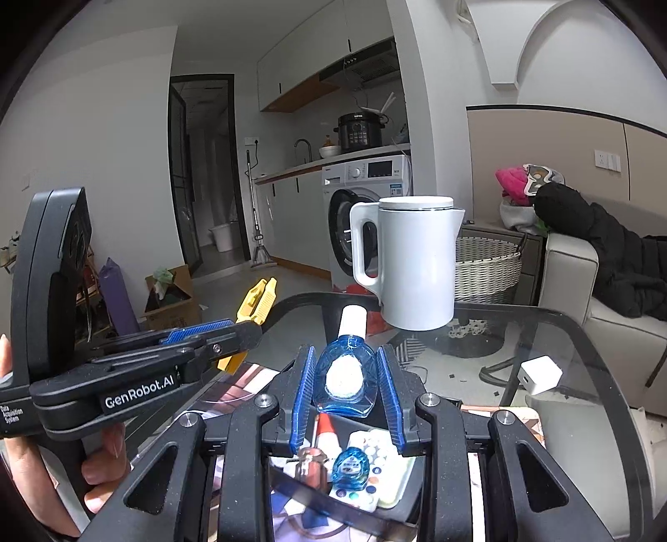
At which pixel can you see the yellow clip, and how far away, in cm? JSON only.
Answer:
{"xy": [257, 304], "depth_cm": 17.8}

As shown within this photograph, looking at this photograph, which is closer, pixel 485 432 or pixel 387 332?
pixel 485 432

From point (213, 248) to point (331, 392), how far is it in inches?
155.17

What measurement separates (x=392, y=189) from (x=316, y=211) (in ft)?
2.54

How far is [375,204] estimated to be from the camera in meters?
0.43

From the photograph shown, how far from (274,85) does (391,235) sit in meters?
2.46

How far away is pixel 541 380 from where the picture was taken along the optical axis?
0.24 m

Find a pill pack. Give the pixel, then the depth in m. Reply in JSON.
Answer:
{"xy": [375, 450], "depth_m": 0.198}

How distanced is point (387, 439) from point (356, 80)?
2.20 metres

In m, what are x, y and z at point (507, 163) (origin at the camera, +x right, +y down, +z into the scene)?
(0.943, -0.729, 1.133)

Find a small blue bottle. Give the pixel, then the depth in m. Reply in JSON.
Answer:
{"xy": [344, 375], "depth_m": 0.101}

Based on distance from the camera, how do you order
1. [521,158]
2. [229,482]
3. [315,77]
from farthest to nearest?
[315,77] → [521,158] → [229,482]

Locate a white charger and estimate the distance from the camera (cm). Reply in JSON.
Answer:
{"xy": [540, 373], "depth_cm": 25.1}

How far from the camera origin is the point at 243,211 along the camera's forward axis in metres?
2.33

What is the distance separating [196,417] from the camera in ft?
0.21

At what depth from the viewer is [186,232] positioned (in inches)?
91.72

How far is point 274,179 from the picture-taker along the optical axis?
2073mm

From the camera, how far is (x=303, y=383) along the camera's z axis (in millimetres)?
89

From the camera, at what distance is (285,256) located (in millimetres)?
2335

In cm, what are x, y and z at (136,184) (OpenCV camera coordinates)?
(-135.8, -68.5, 114.3)

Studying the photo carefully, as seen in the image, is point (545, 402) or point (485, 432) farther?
point (545, 402)
